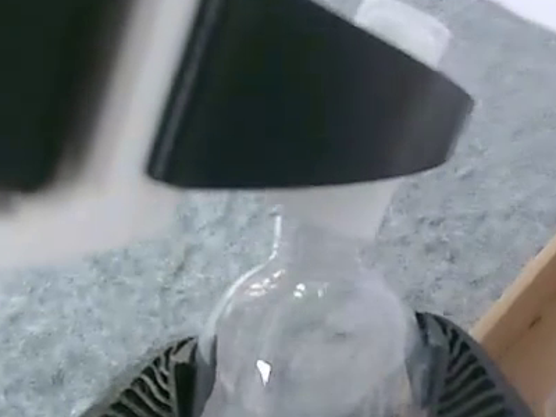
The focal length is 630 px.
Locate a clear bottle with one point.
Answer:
(298, 405)

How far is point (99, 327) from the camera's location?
1.040 ft

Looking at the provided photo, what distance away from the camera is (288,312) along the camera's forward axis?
0.385 ft

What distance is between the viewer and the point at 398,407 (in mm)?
115

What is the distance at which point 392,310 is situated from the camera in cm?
11.8

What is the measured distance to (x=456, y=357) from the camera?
11.1 cm

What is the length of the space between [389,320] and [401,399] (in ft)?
0.048

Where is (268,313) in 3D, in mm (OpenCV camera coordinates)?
(-2, 19, 117)

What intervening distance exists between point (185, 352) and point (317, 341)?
24mm

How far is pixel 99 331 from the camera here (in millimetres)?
316

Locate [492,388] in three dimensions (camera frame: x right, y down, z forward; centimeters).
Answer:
(3.6, 3.0, 10.1)

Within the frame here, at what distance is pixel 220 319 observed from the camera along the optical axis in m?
0.119

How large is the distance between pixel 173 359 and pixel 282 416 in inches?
0.87

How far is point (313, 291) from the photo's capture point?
11.8cm
